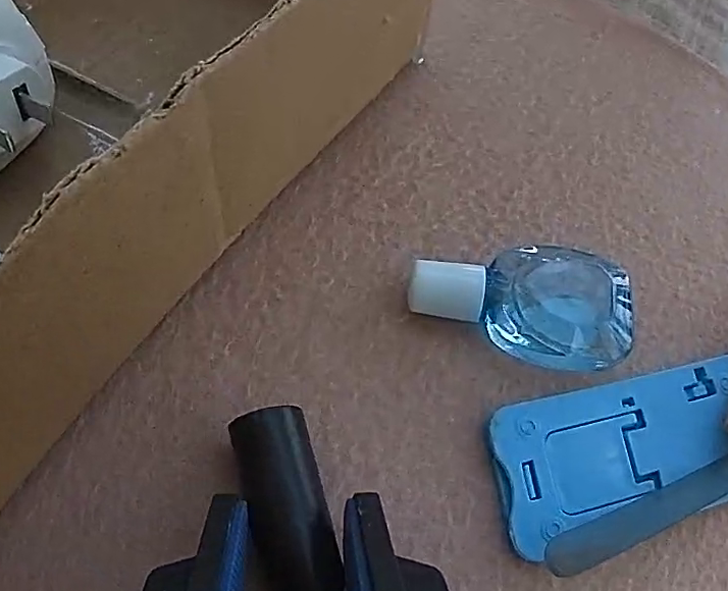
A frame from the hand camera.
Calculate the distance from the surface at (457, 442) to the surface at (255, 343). 53 mm
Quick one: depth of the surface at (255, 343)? 147 mm
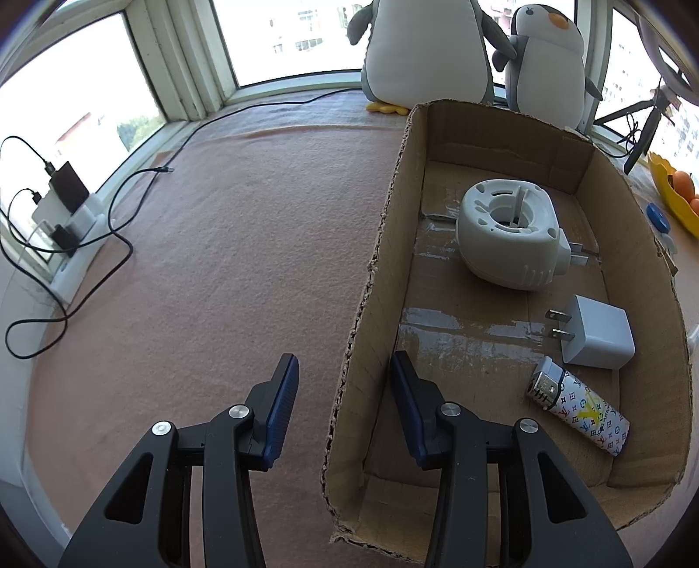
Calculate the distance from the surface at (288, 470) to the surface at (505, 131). 281 mm
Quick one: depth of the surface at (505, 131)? 167 mm
